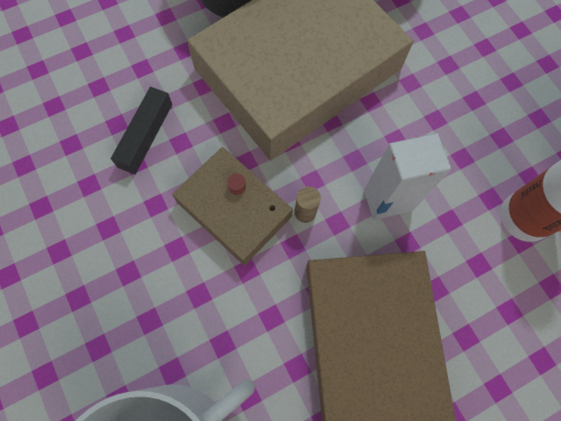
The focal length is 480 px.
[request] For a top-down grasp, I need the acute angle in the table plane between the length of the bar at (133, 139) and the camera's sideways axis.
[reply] 68 degrees
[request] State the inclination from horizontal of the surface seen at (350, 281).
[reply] 0 degrees
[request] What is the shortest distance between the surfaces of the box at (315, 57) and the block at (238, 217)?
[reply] 2.4 centimeters
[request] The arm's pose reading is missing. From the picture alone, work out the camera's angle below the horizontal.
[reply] 72 degrees
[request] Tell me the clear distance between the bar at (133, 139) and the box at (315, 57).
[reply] 3.7 centimeters
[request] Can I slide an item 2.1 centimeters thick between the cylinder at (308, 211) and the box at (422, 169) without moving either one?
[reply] yes
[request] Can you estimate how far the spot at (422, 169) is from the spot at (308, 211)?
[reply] 9.5 centimeters
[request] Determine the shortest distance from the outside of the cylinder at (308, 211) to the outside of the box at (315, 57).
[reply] 4.5 centimeters
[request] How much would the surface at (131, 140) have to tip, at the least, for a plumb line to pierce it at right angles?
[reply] 0 degrees
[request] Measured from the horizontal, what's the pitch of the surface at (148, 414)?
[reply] 0 degrees
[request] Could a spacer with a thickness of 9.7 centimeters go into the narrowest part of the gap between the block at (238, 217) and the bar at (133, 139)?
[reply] no
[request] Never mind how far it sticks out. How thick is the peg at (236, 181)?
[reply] 1.4 centimeters
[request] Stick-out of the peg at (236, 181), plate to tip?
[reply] 1.1 centimeters
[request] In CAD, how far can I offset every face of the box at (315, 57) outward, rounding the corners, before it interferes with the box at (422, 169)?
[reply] 7.0 centimeters
